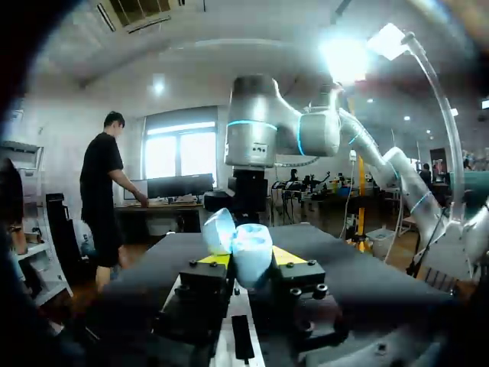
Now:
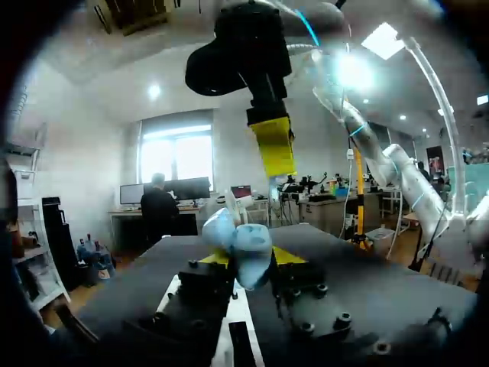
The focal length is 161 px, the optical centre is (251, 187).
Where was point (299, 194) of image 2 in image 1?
[302, 192]
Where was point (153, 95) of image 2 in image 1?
[158, 92]
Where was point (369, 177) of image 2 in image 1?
[371, 177]
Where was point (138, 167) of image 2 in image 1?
[142, 162]
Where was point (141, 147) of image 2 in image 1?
[145, 144]
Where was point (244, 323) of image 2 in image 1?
[245, 316]
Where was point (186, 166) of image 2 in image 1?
[190, 162]
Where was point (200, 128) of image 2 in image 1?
[204, 124]
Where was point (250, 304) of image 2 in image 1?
[251, 300]
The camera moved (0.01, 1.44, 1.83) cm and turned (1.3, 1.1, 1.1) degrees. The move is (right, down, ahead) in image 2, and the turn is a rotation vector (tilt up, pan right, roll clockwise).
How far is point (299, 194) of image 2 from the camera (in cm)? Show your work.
Match in image 1: (302, 192)
Lens distortion: small
Corrected for the turn = (302, 192) rotated by (-1.3, -1.1, -1.1) degrees = (299, 195)
Shift in y = 195 - 194 = 1 px, too small to triangulate
Estimated depth ~ 187.4 cm
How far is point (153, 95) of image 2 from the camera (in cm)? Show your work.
Match in image 1: (158, 92)
Lens distortion: too large to triangulate
Estimated depth ~ 197.1 cm
